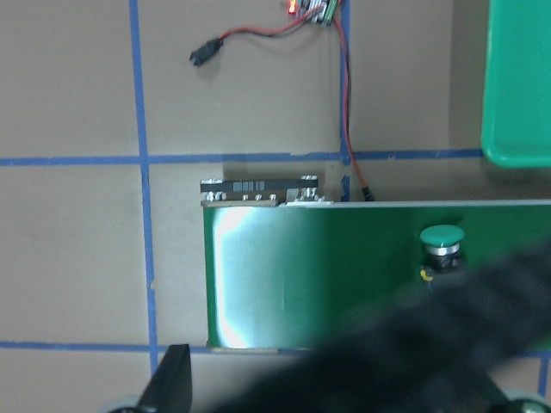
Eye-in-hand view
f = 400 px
larger camera distance the spot at pixel x=290, y=391 or the spot at pixel x=244, y=110 ... the spot at pixel x=244, y=110
viewer distance to the spot at pixel x=55, y=300 ... 20 inches
the spot at pixel x=364, y=70 range from camera ... 18 inches
the spot at pixel x=306, y=60 camera depth ... 18 inches
nearest to cam (the spot at pixel x=107, y=115|the spot at pixel x=464, y=346) ... the spot at pixel x=464, y=346
